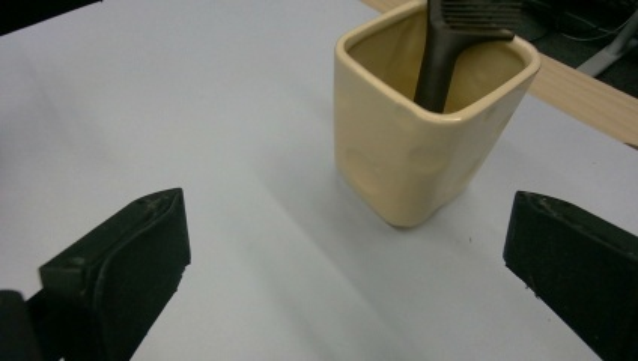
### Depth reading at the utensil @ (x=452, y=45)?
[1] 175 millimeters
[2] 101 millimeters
1

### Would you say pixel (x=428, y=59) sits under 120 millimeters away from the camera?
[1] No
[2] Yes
1

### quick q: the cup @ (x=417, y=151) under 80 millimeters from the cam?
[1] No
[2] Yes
1

